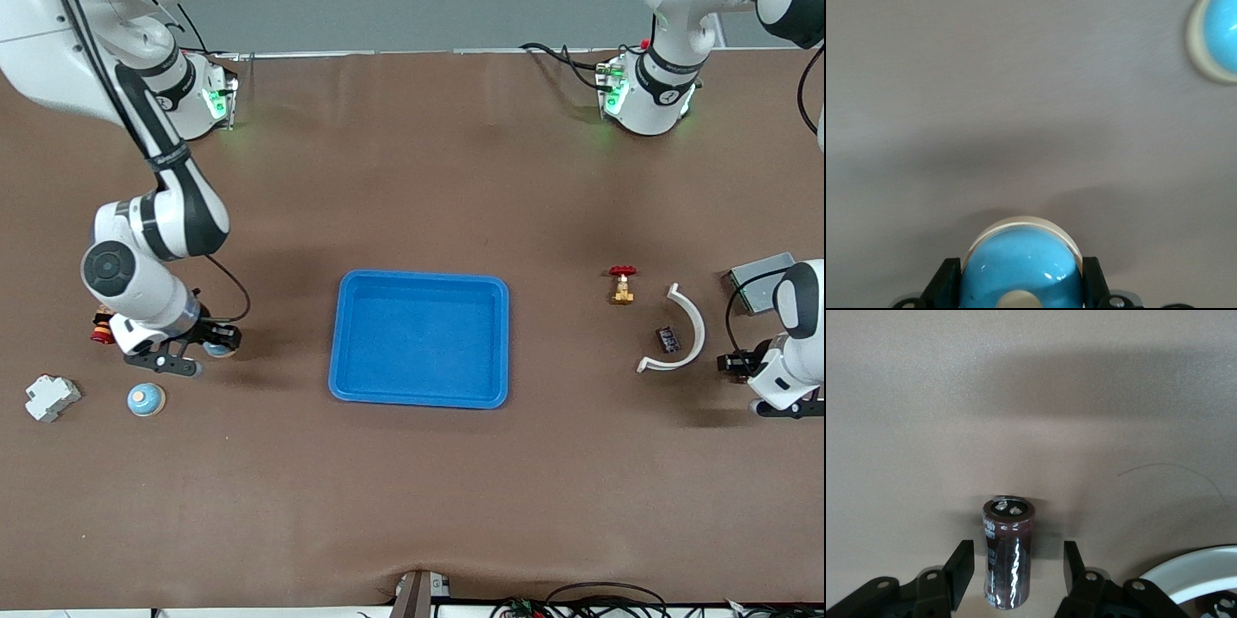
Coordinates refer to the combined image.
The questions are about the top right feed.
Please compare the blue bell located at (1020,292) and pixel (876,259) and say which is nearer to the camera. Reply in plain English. The blue bell located at (1020,292), it seems.
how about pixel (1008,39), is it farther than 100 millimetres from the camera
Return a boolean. True
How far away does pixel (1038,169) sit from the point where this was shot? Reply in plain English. Close to 214 millimetres.
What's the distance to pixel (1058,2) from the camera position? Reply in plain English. 198 millimetres or so.
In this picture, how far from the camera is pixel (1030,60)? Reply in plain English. I'd estimate 204 millimetres.
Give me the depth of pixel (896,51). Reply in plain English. Roughly 208 millimetres.
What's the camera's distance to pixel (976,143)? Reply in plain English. 214 millimetres, roughly.
